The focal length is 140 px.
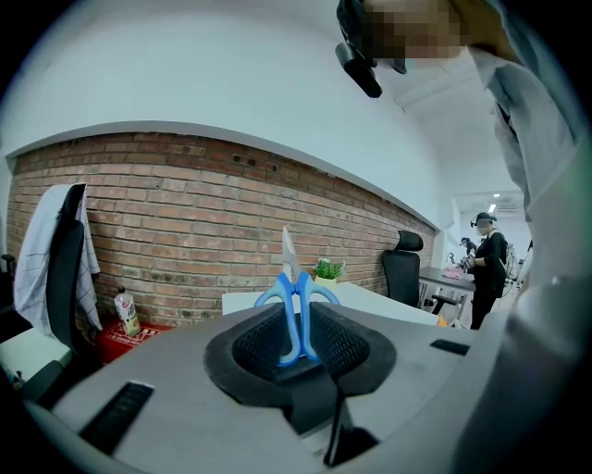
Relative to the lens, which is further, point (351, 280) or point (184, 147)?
point (351, 280)

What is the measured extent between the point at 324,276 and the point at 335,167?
2.012 ft

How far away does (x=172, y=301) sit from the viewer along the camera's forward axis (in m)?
0.51

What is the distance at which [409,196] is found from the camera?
114.3 cm

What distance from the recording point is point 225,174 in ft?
1.96

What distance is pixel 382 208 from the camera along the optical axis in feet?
3.78

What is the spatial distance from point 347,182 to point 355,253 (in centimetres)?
52.2

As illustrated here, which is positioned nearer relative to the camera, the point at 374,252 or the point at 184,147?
the point at 184,147

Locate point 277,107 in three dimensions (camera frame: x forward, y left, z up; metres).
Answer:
(0.539, 0.092, 0.619)

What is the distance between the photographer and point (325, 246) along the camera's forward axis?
0.87 metres

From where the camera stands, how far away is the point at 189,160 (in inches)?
20.42

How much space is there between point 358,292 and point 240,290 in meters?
0.68

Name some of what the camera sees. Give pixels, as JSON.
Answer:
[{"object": "person", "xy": [486, 268]}, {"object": "scissors", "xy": [296, 300]}]

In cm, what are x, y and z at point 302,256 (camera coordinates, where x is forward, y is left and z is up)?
(80.0, -3.5, -12.5)

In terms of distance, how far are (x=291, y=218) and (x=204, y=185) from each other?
465mm

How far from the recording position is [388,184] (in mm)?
951

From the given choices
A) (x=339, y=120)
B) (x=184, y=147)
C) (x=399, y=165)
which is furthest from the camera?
(x=399, y=165)

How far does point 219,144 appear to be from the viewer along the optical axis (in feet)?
1.88
